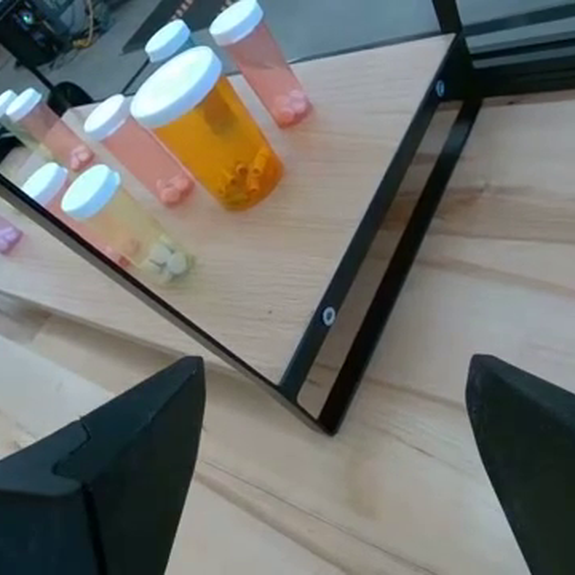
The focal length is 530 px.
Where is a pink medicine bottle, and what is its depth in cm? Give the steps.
Location: (115, 130)
Opposite edges: (96, 107), (185, 197)
Size in pixels = √((185 − 96)² + (197 − 107)²) = 127 px
Actual size ≈ 5.7 cm
Depth = focal length × actual size / size in pixels = 530 × 5.7 / 127 = 23.8 cm
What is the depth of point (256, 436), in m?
0.24
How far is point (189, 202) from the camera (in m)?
0.26
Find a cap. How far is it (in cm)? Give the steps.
Location: (179, 85)
Opposite edges: (136, 117), (217, 57)
Size in pixels = √((217 − 136)² + (117 − 57)²) = 101 px
Actual size ≈ 3.8 cm
Depth = focal length × actual size / size in pixels = 530 × 3.8 / 101 = 19.9 cm
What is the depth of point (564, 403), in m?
0.08
